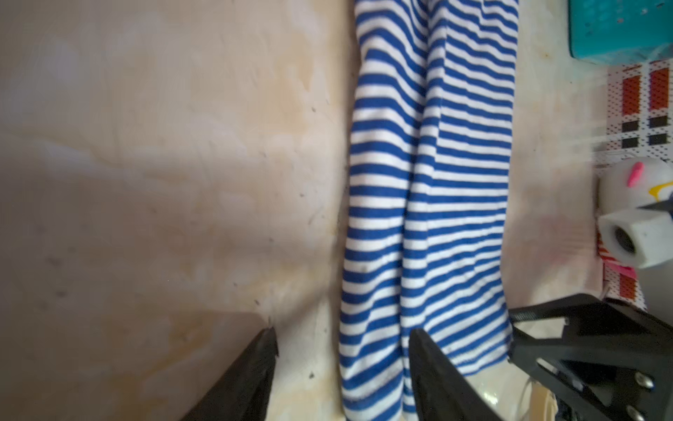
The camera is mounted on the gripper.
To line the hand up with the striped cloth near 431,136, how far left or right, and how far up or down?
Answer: Right by 4.7 cm, then up by 6.4 cm
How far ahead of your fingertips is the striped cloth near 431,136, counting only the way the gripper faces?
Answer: About 6.0 cm
